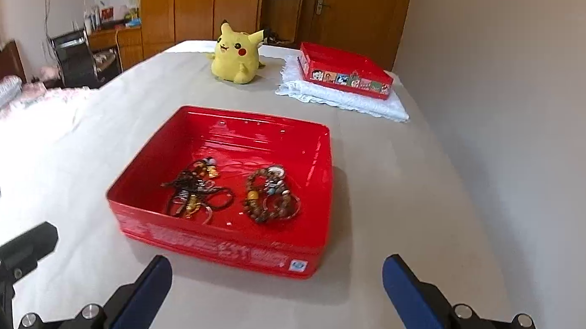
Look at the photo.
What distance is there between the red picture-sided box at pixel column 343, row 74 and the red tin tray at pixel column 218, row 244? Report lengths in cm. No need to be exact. 55 centimetres
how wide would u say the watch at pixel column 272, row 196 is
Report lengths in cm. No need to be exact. 7 centimetres
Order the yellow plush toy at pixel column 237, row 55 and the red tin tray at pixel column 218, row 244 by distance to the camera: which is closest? The red tin tray
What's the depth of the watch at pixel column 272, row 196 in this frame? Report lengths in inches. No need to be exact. 14 inches
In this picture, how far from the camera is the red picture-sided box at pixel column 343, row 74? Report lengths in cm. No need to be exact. 60 centimetres
